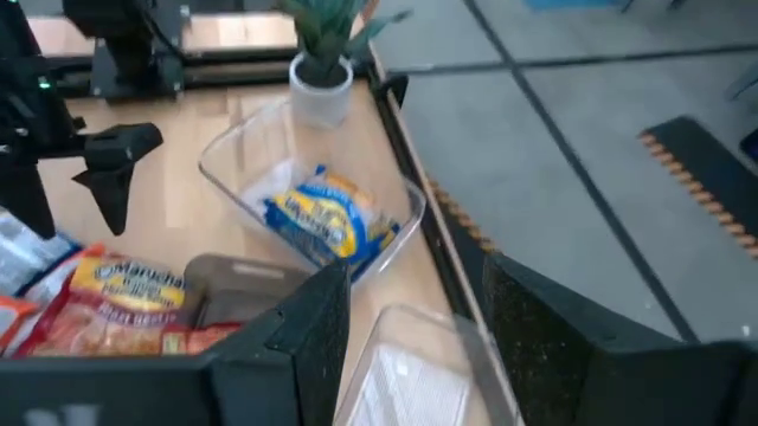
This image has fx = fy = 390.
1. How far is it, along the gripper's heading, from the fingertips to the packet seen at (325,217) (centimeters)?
31.7 cm.
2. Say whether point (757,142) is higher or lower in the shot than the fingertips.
Higher.
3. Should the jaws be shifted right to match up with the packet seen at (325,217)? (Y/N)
N.
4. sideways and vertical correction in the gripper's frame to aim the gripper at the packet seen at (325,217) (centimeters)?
7.5 cm to the left, then 10.8 cm down.
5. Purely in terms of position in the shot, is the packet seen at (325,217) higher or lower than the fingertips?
Higher.
